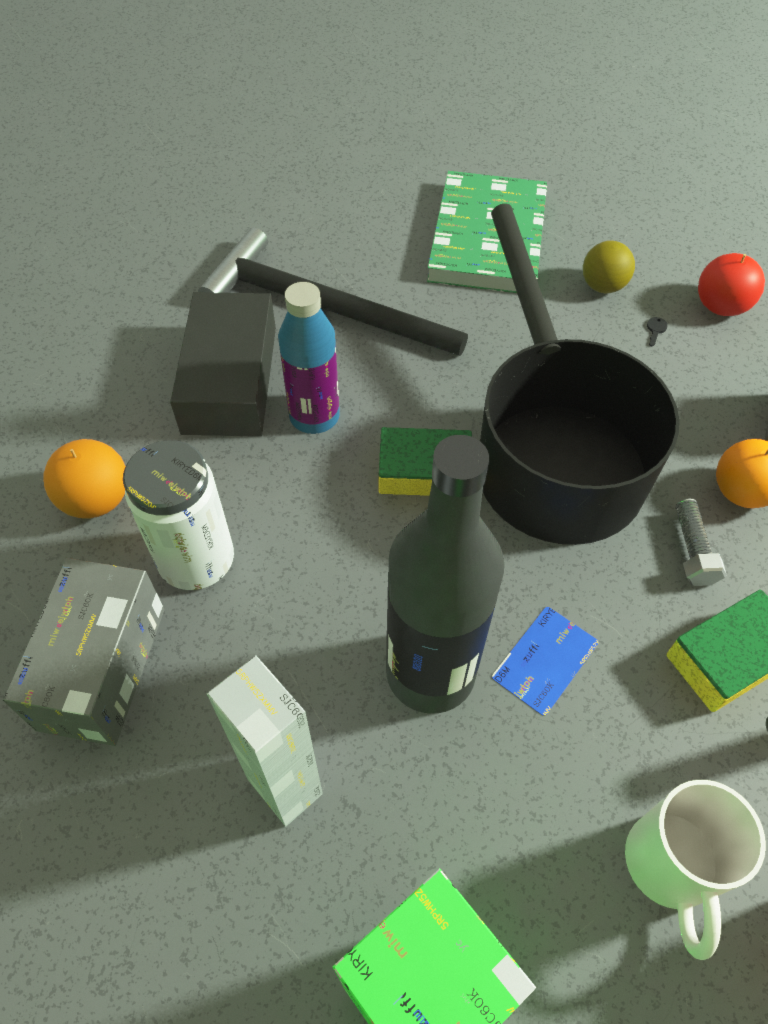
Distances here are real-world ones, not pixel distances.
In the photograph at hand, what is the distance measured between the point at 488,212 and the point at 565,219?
10.1cm

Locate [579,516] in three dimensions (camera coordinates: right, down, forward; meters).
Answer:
(0.171, 0.004, 0.728)

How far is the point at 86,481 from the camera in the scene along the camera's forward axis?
733 millimetres

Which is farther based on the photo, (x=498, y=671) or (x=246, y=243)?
(x=246, y=243)

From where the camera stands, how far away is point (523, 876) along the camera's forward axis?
24.27 inches

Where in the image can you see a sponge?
(725, 652)

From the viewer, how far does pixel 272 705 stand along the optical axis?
1.608 ft

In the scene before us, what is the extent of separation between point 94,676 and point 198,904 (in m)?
0.182

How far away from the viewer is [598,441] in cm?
83.1

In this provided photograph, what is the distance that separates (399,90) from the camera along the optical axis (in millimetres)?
1169

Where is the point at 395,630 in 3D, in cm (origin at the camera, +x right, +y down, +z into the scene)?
(0.8, 8.4, 59.0)

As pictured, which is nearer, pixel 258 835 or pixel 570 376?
pixel 258 835

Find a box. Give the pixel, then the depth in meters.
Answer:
(224, 365), 0.819 meters

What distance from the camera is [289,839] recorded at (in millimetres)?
629

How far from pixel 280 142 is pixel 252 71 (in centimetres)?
17.6

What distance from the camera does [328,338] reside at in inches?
29.44

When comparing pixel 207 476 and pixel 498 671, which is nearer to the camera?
pixel 207 476

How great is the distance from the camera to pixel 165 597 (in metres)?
0.739

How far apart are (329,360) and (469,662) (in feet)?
1.028
